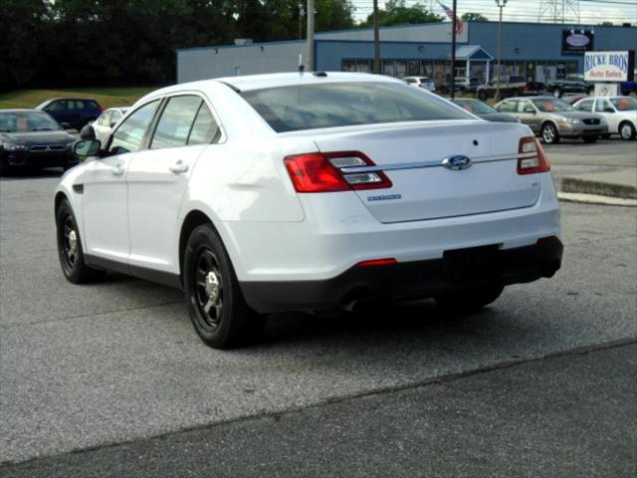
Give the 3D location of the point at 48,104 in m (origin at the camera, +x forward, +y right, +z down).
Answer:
(43.09, -11.91, -5.94)

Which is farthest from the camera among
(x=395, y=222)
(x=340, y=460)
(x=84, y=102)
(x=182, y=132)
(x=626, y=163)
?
(x=84, y=102)

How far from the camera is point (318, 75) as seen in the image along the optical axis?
6.64m

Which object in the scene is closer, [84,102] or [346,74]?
[346,74]

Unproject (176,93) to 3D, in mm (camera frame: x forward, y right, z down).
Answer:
(6770, -982, -1010)

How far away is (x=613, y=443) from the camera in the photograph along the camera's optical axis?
167 inches

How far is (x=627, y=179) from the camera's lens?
49.1ft

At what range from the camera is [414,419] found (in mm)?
4527

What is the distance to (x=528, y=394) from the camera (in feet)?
16.0

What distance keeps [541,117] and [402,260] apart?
28.2 metres

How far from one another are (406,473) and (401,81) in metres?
3.54

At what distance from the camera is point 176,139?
6535 mm

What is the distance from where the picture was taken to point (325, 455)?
4.12 meters

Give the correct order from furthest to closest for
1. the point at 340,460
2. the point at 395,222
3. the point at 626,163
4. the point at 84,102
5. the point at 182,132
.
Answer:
the point at 84,102, the point at 626,163, the point at 182,132, the point at 395,222, the point at 340,460

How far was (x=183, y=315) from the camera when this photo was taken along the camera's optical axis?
698 centimetres

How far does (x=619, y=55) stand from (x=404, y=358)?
39.8 m

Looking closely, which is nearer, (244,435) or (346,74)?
(244,435)

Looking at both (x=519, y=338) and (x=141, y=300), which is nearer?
(x=519, y=338)

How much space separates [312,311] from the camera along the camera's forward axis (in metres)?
5.45

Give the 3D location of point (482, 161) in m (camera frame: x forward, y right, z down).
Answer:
(5.54, 0.93, -0.44)

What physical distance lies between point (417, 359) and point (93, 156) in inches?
133

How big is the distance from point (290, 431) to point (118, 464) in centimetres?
79

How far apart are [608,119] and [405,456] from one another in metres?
30.4
